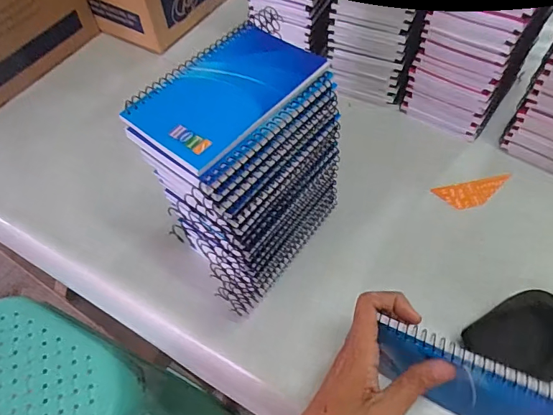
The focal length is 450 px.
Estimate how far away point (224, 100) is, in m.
0.310
